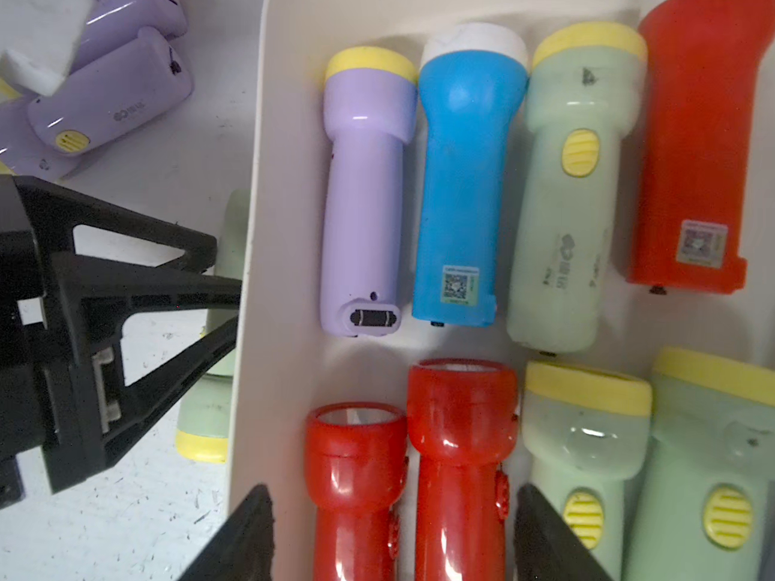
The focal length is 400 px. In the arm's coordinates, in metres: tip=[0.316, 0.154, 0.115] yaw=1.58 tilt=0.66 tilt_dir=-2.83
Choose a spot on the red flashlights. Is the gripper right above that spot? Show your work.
Red flashlights: at (355, 511)
Going straight down, the gripper lands at: (433, 446)
Offset right in the picture: about -0.031 m
Offset up in the picture: about -0.025 m
Picture right, in the arm's axes = (cos(yaw), sin(yaw)) = (cos(1.58), sin(1.58)) = (-0.009, 1.000)
Picture up, in the arm's axes = (-sin(yaw), cos(yaw)) = (-1.000, -0.009)
Move = offset right * picture right + offset up * picture up = -0.031 * (-0.009, 1.000) + (-0.025) * (-1.000, -0.009) = (0.025, -0.031) m
Target = tip + move = (0.316, 0.154) + (0.025, -0.031) = (0.341, 0.123) m
Distance to move = sqrt(0.025^2 + (-0.031)^2) = 0.040 m
Lined up (within 0.02 m)? 0.040 >= 0.02, so no
